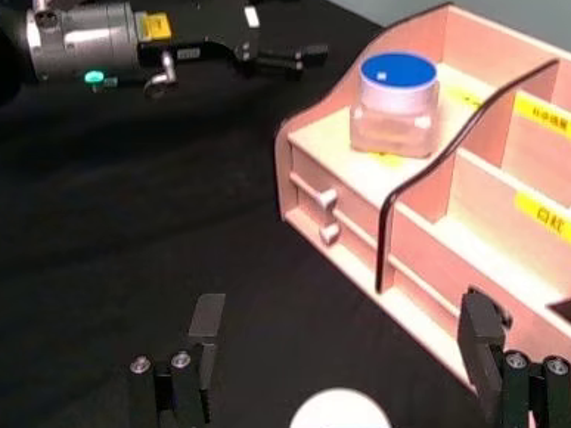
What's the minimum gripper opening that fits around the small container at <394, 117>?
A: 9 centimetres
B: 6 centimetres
B
